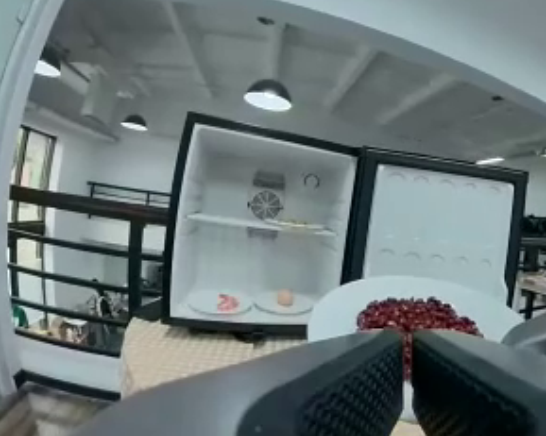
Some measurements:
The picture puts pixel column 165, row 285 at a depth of 0.67m.
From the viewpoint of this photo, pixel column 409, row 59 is 1.57m away.
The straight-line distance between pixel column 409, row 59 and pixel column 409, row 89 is 2.96m.
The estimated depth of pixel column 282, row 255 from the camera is 0.88m.
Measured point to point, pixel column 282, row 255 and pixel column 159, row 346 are 0.40m apart.
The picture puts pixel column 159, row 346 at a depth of 0.65m.
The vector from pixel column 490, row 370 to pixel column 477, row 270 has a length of 0.63m.
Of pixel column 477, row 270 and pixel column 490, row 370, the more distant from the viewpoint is pixel column 477, row 270.
